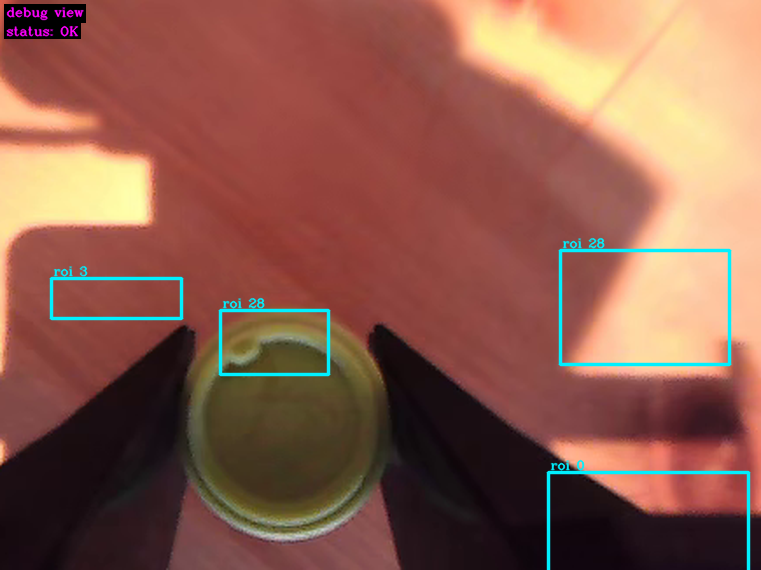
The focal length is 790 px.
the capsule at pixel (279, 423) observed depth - 11.3 cm.
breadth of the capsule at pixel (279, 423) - 2.9 cm.
